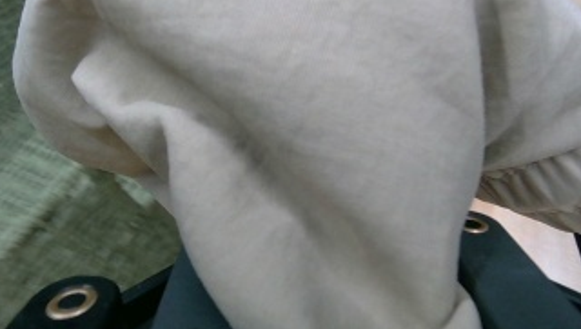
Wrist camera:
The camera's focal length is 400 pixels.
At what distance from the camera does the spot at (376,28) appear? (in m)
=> 0.064m
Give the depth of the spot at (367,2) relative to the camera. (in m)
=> 0.064m
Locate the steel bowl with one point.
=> Not visible
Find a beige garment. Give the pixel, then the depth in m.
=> (304,139), 0.062m
